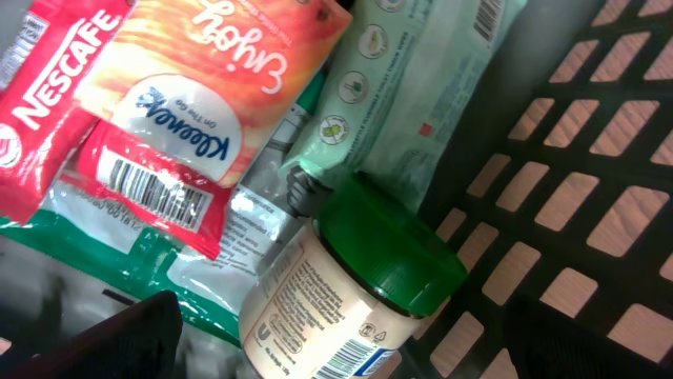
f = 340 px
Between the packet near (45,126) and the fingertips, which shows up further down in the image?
the fingertips

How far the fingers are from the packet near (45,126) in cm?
about 10.8 cm

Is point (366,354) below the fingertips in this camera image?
yes

